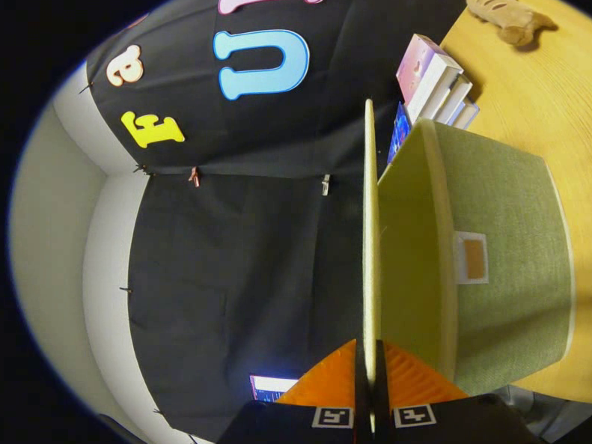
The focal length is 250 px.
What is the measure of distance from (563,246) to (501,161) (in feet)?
0.399

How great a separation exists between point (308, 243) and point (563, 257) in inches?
36.62

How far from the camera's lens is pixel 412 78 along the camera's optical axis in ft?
1.188

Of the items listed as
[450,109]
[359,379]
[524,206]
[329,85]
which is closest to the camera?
[359,379]

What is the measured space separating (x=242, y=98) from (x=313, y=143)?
38.7 cm

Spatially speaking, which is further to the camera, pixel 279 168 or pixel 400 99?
pixel 279 168

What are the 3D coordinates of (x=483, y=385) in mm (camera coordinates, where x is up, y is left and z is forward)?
(-137, -122, 98)

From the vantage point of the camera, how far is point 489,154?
0.162m

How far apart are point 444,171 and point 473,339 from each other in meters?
0.142

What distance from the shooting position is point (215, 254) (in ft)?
3.468

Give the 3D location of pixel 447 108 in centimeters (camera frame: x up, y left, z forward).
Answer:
(22.9, -23.1, 31.0)

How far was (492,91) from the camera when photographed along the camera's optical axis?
251mm

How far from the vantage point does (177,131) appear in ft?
3.000

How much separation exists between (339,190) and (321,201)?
0.326 feet

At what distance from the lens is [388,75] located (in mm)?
599

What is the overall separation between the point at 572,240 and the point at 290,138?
989 millimetres

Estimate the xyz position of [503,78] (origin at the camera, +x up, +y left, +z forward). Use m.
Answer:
(0.281, -0.289, 0.214)

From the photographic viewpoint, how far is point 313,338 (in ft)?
2.942

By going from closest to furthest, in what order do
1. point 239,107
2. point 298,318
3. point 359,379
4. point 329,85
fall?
point 359,379 < point 329,85 < point 239,107 < point 298,318

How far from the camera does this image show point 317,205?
1.084 meters

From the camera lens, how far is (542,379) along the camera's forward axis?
4.22 inches

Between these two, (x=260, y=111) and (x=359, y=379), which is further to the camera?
(x=260, y=111)
